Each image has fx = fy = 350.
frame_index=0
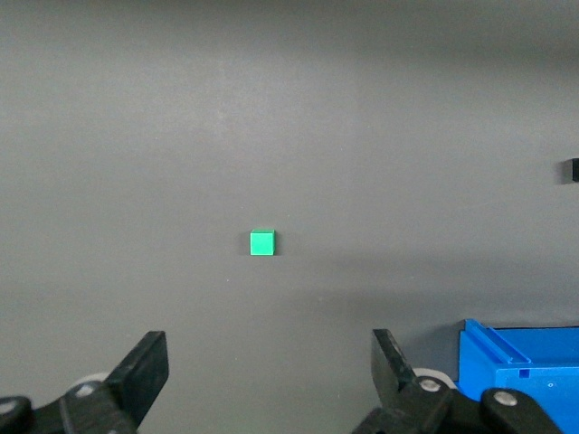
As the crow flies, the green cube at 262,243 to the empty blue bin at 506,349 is 38 cm.
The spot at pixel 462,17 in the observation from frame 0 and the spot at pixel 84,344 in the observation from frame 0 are 81 cm apart.
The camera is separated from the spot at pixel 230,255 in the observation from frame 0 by 58 cm.
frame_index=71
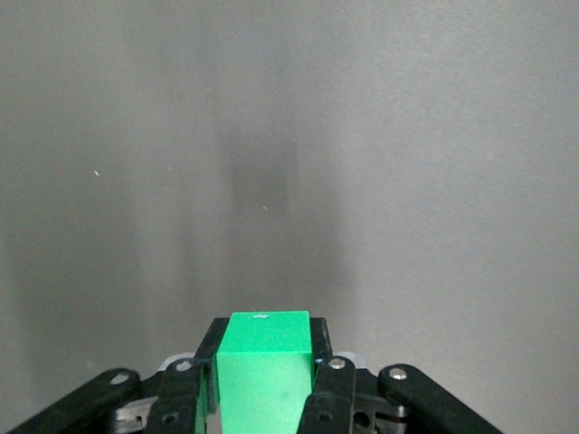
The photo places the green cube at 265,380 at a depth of 12 cm.
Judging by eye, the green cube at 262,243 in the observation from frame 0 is 55 cm from the camera.
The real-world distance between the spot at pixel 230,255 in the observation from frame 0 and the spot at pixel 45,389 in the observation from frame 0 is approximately 42 cm.
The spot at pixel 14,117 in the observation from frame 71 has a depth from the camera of 24 cm.
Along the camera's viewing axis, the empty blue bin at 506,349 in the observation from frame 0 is 49 cm out.
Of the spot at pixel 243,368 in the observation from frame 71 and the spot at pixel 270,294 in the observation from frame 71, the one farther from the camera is the spot at pixel 270,294 in the observation from frame 71.
